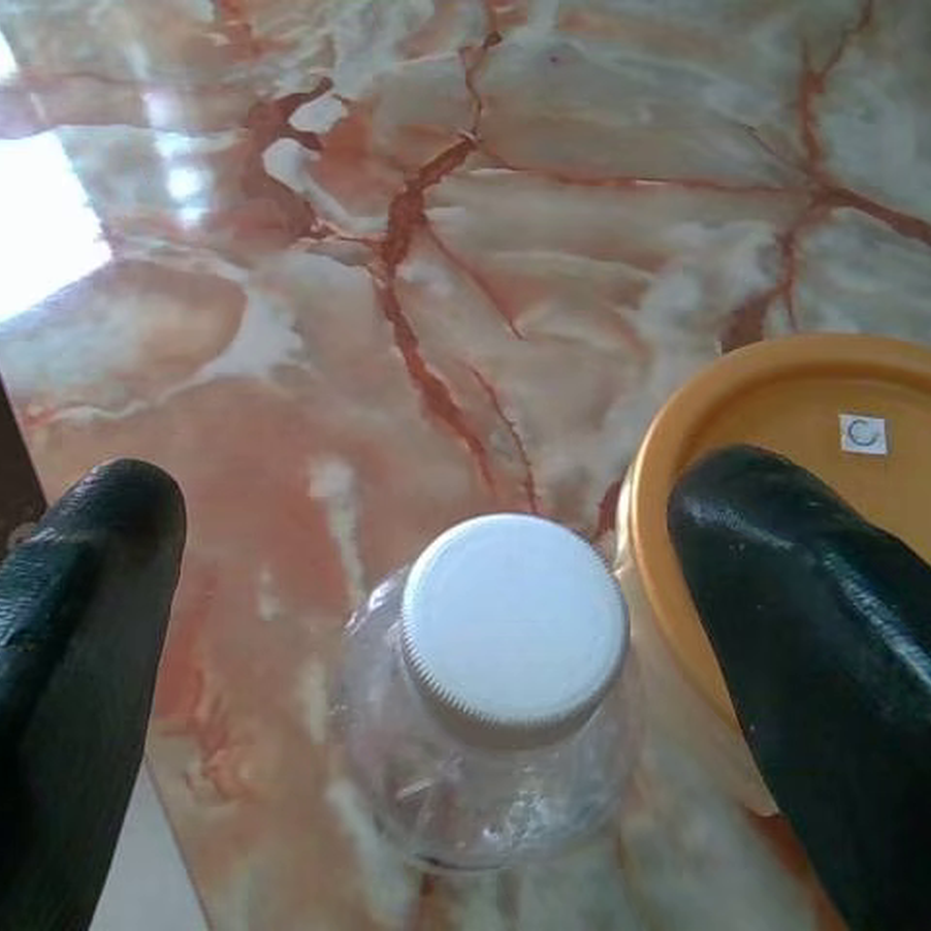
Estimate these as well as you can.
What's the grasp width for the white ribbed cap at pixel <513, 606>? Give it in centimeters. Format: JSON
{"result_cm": 2.7}

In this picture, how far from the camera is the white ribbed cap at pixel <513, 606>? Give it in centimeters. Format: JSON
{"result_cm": 9.5}

